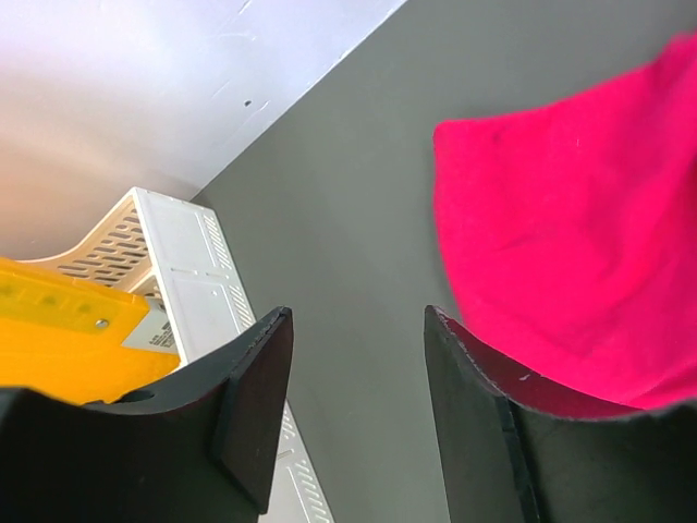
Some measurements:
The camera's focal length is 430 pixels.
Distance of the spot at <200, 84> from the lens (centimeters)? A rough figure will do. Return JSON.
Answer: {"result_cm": 34}
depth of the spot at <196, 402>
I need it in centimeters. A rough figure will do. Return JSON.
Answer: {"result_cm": 7}
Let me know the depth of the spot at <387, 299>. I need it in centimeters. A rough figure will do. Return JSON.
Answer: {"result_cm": 32}
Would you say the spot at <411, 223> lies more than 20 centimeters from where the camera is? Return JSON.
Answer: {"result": true}
